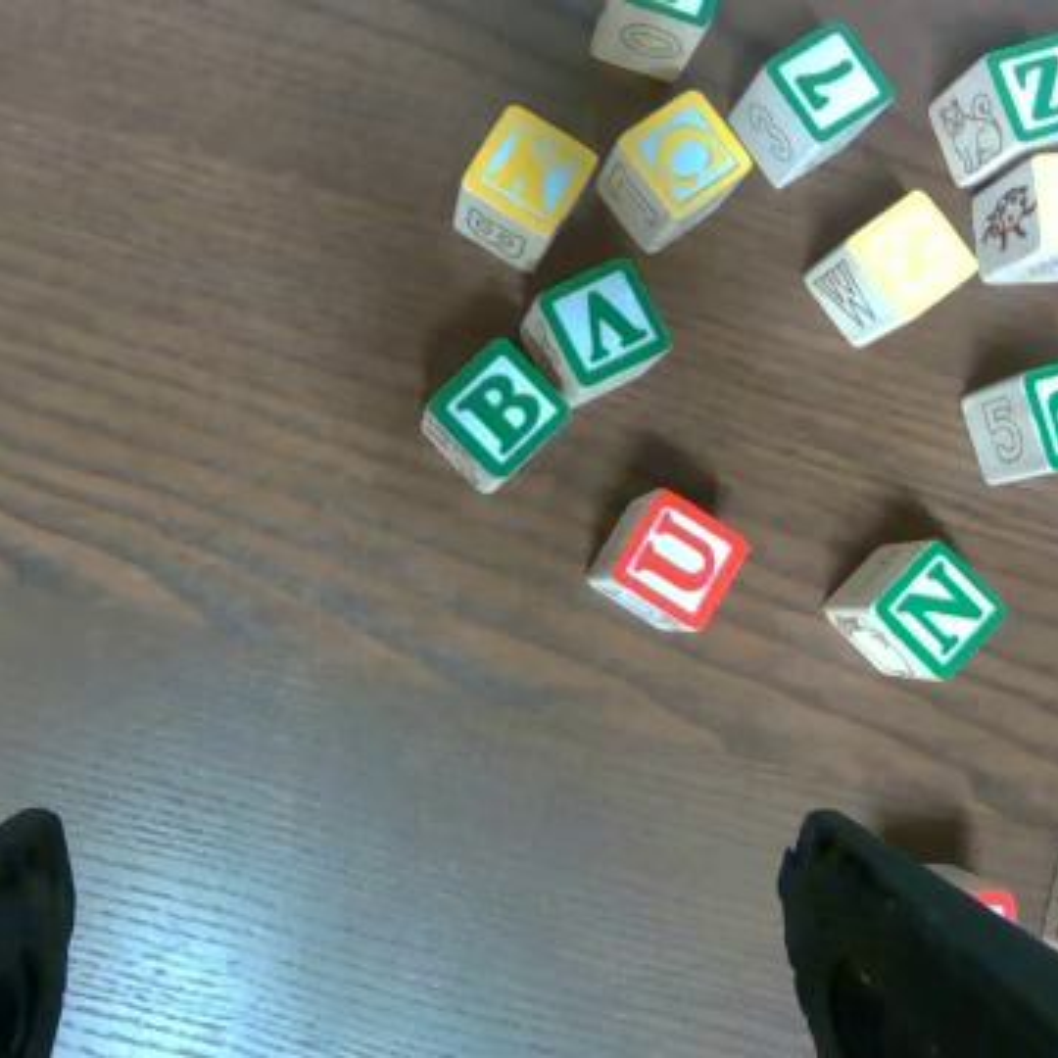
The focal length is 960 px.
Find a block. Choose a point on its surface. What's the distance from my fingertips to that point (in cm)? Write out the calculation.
Where the fingertips would meet: pixel (412, 867), depth ≈ 9.5 cm
Block: pixel (527, 174), depth ≈ 27.2 cm
Ahead = object depth − fingertip depth = 27.2 − 9.5 = 17.7 cm
Right of the fingertips ≈ 3.1 cm
Down from the fingertips ≈ -13.5 cm
Distance = √(ahead² + right² + down²) = √(17.7² + 3.1² + (-13.5)²) = 22.5 cm
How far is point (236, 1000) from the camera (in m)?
0.276
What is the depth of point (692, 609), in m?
0.264
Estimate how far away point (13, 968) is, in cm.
8.5
